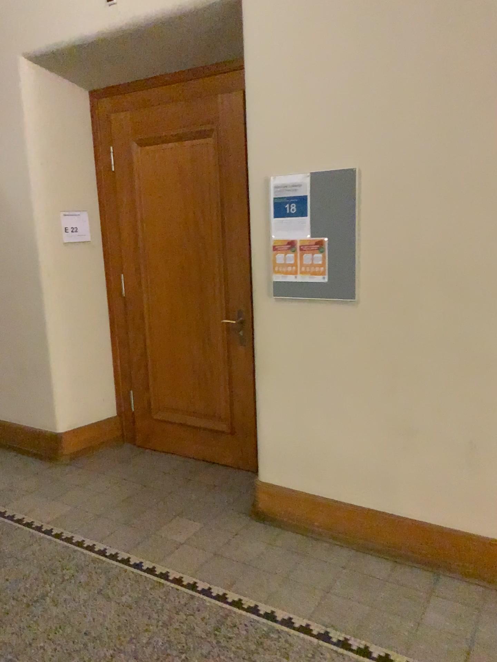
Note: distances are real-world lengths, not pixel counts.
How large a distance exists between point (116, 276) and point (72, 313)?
1.30 ft

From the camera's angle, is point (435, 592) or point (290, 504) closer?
point (435, 592)

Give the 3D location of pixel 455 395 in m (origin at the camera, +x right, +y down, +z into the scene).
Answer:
(0.90, 0.31, 2.38)

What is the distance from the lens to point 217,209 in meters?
3.41

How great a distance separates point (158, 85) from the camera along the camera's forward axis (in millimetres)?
3477

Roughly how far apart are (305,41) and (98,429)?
2934mm

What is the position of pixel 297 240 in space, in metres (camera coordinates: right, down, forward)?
(0.24, -0.40, 2.62)

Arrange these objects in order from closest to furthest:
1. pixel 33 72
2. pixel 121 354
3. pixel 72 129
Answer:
pixel 33 72 < pixel 72 129 < pixel 121 354

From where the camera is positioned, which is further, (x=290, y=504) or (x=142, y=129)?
(x=142, y=129)

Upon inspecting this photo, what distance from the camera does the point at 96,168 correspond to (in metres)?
3.87

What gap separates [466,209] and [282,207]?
0.84 m

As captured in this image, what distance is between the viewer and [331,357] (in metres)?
2.66

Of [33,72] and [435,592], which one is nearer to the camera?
[435,592]

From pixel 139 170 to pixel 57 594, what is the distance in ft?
8.34

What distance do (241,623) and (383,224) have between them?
5.82ft

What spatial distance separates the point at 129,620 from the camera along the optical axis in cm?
226

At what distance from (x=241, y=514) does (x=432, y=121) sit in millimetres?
2211

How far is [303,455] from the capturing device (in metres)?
2.84

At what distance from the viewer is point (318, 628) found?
2.17 meters

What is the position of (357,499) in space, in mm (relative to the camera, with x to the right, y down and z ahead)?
(543, 868, 2715)

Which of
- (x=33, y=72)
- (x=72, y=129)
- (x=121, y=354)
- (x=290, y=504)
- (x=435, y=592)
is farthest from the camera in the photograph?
(x=121, y=354)

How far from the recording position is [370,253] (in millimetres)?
2473

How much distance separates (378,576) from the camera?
2.47 m
